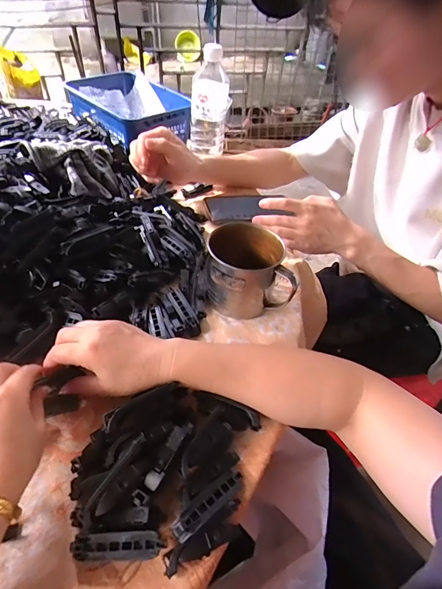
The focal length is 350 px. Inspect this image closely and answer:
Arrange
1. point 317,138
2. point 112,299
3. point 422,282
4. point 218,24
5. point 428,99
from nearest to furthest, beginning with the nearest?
point 112,299 → point 428,99 → point 422,282 → point 317,138 → point 218,24

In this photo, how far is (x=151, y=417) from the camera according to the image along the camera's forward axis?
312mm

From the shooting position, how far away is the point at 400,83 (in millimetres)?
416

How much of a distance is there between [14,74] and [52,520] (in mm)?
1847

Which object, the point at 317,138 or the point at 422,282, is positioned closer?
the point at 422,282

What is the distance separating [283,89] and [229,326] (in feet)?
5.360

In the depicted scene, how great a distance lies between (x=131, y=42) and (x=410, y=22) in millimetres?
2560

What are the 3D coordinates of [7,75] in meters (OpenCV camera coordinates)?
(-0.965, -0.988, 1.557)

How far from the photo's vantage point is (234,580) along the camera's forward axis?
1.830 ft

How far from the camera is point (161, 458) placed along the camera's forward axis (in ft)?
0.976

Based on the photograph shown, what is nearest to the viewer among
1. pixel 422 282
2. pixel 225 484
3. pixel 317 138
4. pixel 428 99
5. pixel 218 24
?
pixel 225 484

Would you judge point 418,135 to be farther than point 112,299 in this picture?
Yes

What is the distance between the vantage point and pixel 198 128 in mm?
633

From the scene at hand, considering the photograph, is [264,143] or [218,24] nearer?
[218,24]

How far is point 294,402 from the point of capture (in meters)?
0.342

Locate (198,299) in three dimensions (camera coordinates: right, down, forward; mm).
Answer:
(-29, 7, 449)

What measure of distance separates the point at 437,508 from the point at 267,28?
1.782 metres

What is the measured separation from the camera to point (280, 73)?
161.8cm

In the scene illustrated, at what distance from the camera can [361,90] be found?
1.690 feet

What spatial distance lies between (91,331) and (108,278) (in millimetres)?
100

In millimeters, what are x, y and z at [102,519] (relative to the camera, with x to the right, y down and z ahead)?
(-95, 181, 279)

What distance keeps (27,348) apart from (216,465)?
8.96 inches

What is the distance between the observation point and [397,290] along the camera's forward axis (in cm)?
56.8
